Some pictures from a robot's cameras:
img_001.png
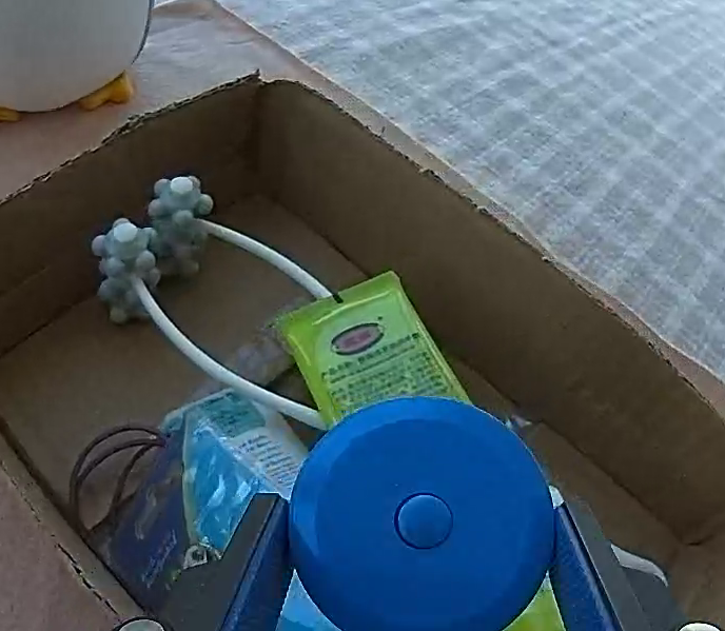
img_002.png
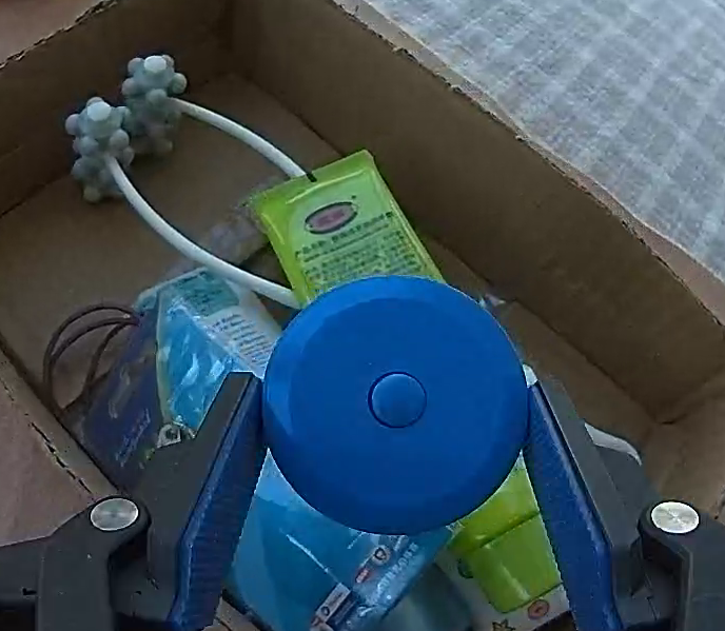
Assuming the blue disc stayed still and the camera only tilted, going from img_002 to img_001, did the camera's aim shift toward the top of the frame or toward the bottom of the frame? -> toward the top of the frame
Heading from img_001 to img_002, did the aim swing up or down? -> down
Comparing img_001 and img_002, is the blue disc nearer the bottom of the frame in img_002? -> no
